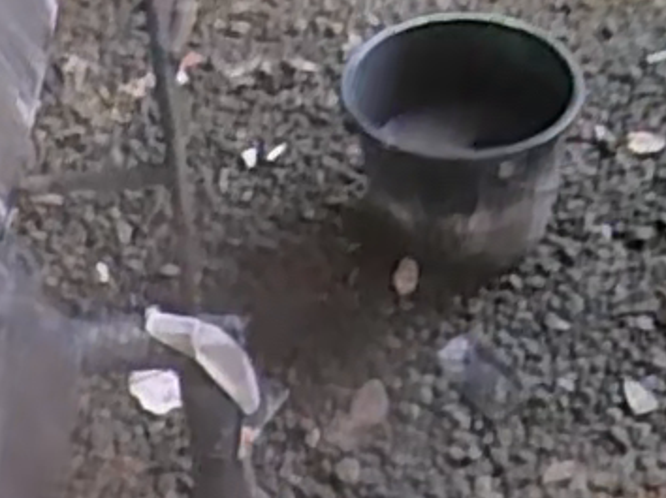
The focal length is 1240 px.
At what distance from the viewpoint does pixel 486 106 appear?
1566 millimetres

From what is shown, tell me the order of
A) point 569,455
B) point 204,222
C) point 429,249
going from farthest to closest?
point 204,222 > point 429,249 > point 569,455

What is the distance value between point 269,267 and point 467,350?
0.31 meters

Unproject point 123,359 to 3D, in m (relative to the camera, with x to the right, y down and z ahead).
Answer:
(-0.094, 0.050, 0.558)

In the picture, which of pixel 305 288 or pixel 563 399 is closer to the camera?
pixel 563 399

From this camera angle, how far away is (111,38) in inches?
73.66

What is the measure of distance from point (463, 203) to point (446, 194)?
2.4 cm

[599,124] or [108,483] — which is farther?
[599,124]

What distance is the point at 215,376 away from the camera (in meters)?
0.56

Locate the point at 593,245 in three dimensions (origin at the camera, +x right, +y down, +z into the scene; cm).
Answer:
(32.1, -0.5, 151.7)

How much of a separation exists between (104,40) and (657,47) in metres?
0.82

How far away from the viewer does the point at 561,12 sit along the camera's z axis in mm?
1850

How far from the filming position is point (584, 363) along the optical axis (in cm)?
138.8

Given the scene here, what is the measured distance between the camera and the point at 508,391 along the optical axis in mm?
1360

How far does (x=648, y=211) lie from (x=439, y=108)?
29.5cm

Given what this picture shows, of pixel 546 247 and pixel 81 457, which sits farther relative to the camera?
pixel 546 247

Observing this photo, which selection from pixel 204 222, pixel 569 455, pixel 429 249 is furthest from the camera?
pixel 204 222

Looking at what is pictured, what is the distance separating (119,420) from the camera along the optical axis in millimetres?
1363

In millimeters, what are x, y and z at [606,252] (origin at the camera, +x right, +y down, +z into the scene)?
(335, 5, 1509)

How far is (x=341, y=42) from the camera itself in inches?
71.76

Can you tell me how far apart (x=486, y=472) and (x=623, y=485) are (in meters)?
0.14

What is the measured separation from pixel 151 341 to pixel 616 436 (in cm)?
86.6

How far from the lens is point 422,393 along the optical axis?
137.6 cm
